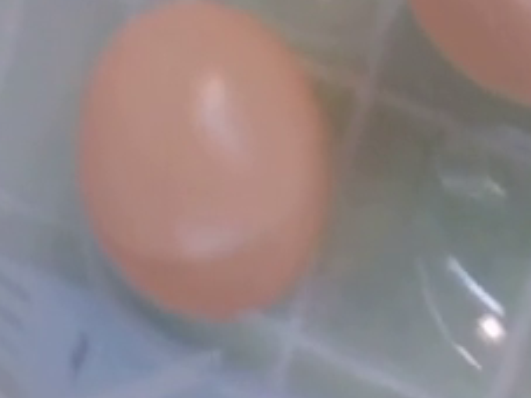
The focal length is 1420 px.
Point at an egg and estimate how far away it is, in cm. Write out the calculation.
Pixel: (202, 153)
Opposite edges: (204, 1), (204, 317)
Apparent size = 317 - 1 = 316 px
Real size ~ 5.2 cm
Depth = focal length * real size / apparent size = 1420 * 5.2 / 316 = 23.4 cm
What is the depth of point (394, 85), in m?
0.25
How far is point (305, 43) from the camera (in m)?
0.26
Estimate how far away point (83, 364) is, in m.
0.28
